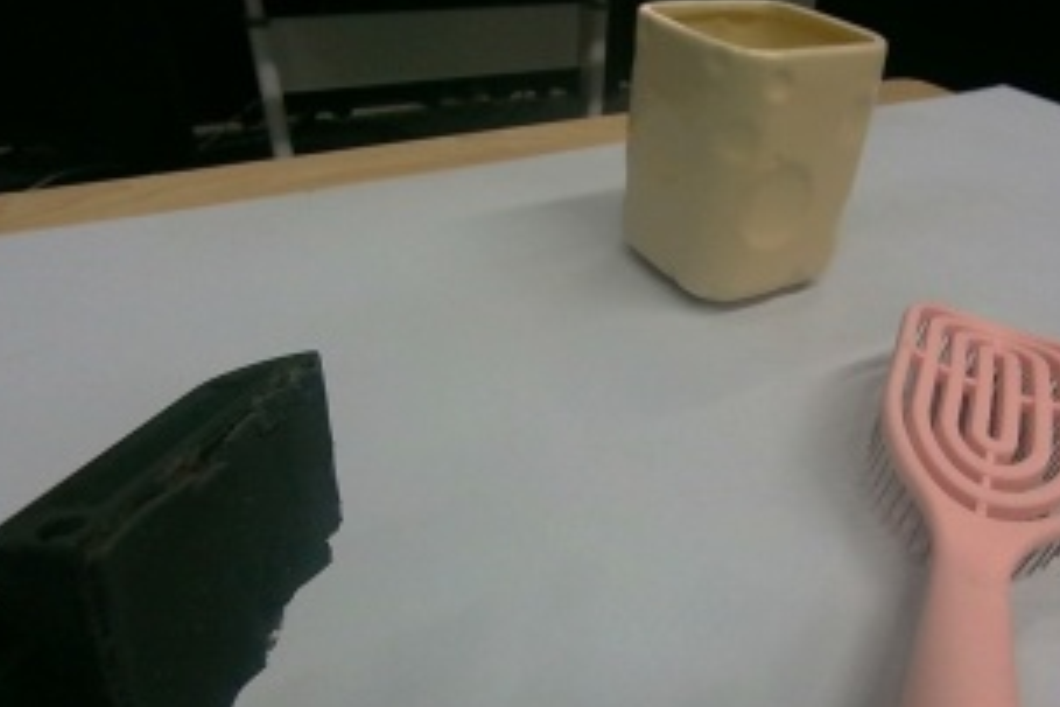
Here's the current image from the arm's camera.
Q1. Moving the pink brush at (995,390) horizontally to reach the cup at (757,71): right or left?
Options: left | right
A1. left

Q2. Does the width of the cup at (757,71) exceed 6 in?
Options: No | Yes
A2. No

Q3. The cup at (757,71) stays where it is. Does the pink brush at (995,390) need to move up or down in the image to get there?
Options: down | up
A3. up

